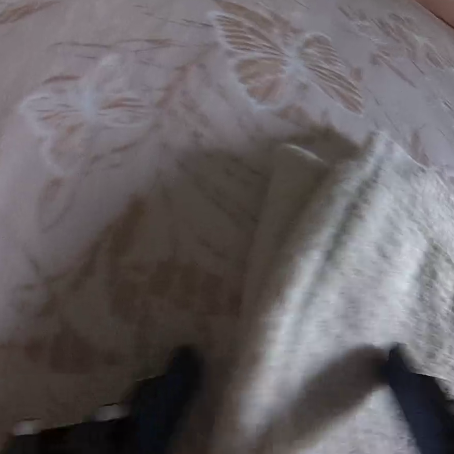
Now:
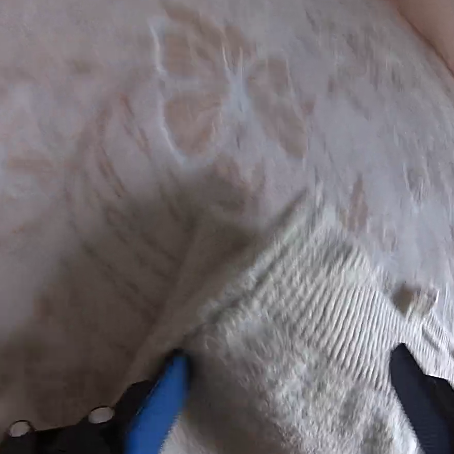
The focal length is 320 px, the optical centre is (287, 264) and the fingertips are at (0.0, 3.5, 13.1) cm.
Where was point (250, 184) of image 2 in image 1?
[320, 125]
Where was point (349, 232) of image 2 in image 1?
[420, 164]
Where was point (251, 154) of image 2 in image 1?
[316, 105]
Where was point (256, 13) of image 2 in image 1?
[295, 6]
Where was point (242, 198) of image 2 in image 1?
[314, 135]
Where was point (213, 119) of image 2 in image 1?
[277, 79]
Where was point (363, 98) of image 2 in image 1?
[404, 71]
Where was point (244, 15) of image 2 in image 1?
[285, 9]
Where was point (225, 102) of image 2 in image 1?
[285, 67]
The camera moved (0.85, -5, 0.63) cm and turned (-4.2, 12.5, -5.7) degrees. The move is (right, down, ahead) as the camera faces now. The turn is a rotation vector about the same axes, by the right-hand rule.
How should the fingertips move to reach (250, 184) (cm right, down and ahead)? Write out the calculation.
In image 1: (320, 125)
Lens distortion: too large to triangulate
Depth ≈ 16.0 cm
Right of the camera = (x − centre x) × depth / focal length = (250 − 287) × 16.0 / 320 = -1.9 cm
Down from the camera = (y − centre y) × depth / focal length = (184 − 264) × 16.0 / 320 = -4.0 cm
Offset = (right, down, depth) − fingertips = (-1.9, -4.0, 16.0) − (0.0, 3.5, 13.1) = (-1.9, -7.5, 2.9) cm
Would the fingertips close on that exact spot? no
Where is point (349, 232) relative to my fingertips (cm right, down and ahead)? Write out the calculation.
In image 1: (420, 164)
Lens distortion: too large to triangulate
Depth ≈ 20.8 cm
Right of the camera = (x − centre x) × depth / focal length = (349 − 287) × 20.8 / 320 = 4.0 cm
Down from the camera = (y − centre y) × depth / focal length = (232 − 264) × 20.8 / 320 = -2.1 cm
Offset = (right, down, depth) − fingertips = (4.0, -2.1, 20.8) − (0.0, 3.5, 13.1) = (4.0, -5.6, 7.7) cm
Would the fingertips close on that exact spot? no
